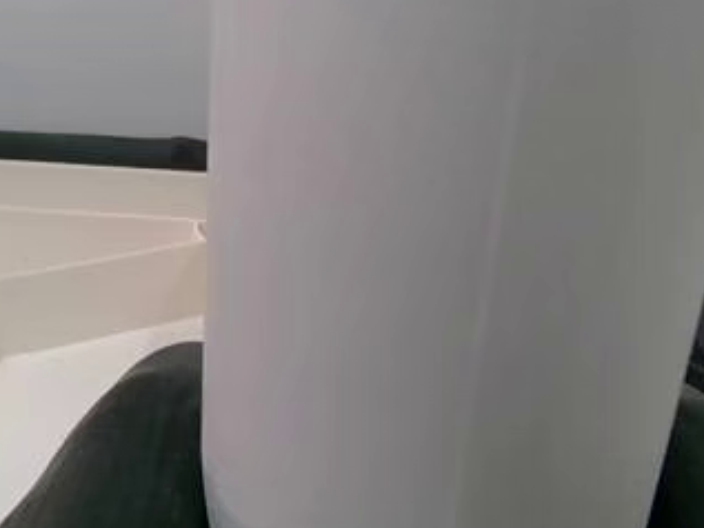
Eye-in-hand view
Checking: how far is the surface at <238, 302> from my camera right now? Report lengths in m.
0.059 m.
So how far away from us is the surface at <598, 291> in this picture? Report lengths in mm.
55 mm.
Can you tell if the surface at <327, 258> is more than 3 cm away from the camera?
Yes.
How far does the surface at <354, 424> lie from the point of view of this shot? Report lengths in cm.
5.6 cm.
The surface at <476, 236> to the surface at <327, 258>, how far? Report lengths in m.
0.009 m.
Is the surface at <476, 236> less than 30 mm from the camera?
No.
